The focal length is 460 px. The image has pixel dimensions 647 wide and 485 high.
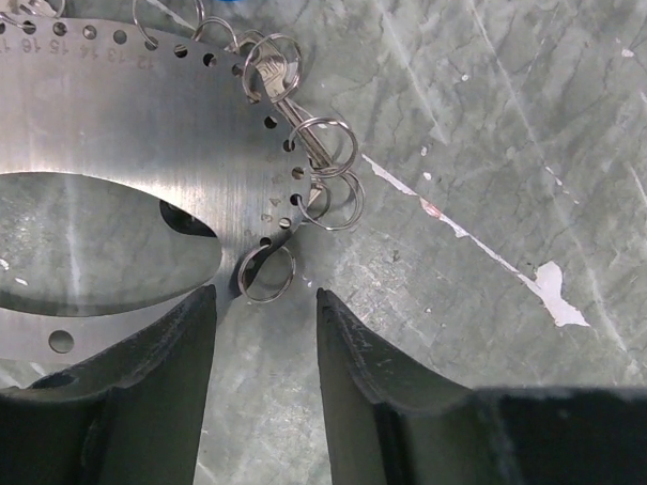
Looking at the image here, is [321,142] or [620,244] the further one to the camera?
[620,244]

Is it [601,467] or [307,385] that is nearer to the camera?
[601,467]

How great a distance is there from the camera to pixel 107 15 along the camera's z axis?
14.8 cm

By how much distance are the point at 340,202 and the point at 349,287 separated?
0.109ft

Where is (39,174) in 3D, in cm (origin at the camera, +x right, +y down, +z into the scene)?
(-10.1, -2.4, 15.5)

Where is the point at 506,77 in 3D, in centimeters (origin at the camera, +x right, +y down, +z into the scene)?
(6.4, -5.9, 16.9)

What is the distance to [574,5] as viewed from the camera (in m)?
0.167

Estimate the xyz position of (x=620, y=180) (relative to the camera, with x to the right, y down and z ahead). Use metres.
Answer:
(0.111, -0.024, 0.182)

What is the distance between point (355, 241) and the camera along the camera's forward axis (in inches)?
6.88

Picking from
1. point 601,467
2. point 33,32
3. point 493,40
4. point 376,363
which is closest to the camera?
point 601,467

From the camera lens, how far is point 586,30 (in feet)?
0.554

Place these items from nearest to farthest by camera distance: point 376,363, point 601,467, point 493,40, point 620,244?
point 601,467 → point 376,363 → point 493,40 → point 620,244

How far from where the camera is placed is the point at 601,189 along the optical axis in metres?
0.182

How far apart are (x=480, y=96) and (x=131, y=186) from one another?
127 millimetres

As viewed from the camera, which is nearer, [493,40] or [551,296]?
[493,40]

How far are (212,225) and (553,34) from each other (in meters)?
0.137

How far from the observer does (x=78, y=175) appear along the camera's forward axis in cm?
15.7

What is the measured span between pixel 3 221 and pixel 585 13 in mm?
219

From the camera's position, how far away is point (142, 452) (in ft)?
0.228

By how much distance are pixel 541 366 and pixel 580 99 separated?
4.13 inches

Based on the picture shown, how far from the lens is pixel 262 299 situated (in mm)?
174

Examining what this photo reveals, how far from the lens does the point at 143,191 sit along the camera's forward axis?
6.04 inches

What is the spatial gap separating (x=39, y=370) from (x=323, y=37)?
0.164 metres
